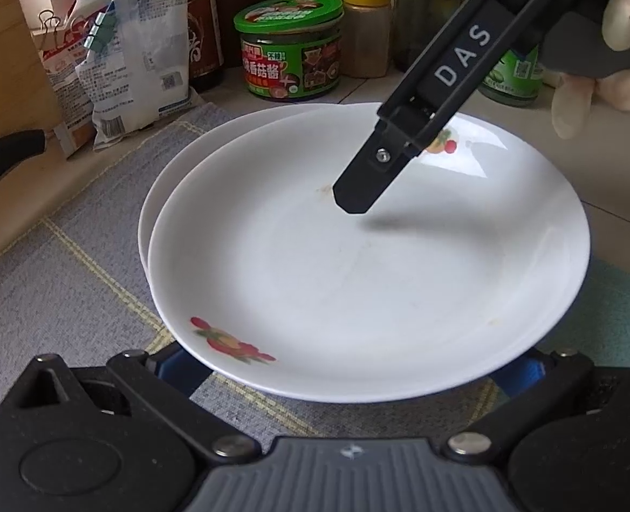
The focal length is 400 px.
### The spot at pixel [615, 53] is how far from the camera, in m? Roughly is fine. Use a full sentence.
The camera sees the spot at pixel [615, 53] at a depth of 0.11 metres.

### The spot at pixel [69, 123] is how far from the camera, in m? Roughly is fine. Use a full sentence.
The camera sees the spot at pixel [69, 123] at a depth of 0.30 metres.

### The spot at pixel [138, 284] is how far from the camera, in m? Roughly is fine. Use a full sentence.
The camera sees the spot at pixel [138, 284] at a depth of 0.22 metres.

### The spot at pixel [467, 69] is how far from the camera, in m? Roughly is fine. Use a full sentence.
The camera sees the spot at pixel [467, 69] at a depth of 0.10 metres.

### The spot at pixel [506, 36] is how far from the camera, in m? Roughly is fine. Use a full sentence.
The camera sees the spot at pixel [506, 36] at a depth of 0.09 metres.

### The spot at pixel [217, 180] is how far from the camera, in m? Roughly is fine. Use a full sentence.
The camera sees the spot at pixel [217, 180] at a depth of 0.19 metres.

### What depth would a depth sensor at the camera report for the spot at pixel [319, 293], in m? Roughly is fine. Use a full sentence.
The spot at pixel [319, 293] has a depth from the camera of 0.16 metres.

